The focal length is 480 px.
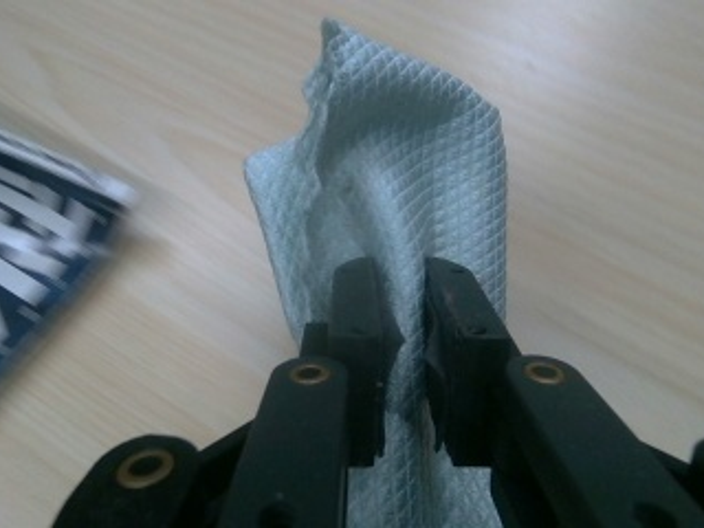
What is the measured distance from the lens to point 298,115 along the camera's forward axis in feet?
0.67

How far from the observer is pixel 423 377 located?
0.09 meters

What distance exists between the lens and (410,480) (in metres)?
0.09

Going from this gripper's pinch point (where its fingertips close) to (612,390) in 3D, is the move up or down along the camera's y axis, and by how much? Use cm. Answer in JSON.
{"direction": "down", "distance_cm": 3.6}

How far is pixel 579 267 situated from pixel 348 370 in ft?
0.44

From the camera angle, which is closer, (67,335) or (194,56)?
(67,335)

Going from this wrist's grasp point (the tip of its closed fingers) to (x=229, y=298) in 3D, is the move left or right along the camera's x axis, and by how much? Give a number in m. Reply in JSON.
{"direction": "left", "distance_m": 0.052}

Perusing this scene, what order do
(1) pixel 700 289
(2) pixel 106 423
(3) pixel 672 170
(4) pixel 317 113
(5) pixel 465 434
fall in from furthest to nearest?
(3) pixel 672 170
(1) pixel 700 289
(2) pixel 106 423
(4) pixel 317 113
(5) pixel 465 434

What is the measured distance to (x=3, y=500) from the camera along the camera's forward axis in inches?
5.61

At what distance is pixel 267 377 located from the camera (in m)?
0.16

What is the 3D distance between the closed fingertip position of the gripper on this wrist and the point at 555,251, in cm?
9.6

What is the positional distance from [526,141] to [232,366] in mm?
148

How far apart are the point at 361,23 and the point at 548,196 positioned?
0.403ft

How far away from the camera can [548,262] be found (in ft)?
0.58

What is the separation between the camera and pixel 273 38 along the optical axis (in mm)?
226

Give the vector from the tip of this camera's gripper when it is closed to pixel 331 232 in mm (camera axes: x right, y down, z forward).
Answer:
(-14, -14, 0)

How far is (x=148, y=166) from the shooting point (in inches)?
7.62

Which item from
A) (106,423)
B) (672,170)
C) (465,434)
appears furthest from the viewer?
(672,170)

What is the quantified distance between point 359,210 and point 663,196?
14.6 centimetres

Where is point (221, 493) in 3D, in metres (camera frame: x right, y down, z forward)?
(-0.017, 0.030, 0.061)

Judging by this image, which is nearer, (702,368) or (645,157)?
(702,368)

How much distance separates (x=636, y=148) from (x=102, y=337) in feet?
0.73

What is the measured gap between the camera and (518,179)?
193mm

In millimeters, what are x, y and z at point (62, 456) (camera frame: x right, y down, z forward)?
(-90, 60, 148)

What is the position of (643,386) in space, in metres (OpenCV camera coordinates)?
(0.097, 0.041, 0.159)

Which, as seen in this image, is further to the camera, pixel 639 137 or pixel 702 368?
pixel 639 137

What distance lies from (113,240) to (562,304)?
16.6 cm
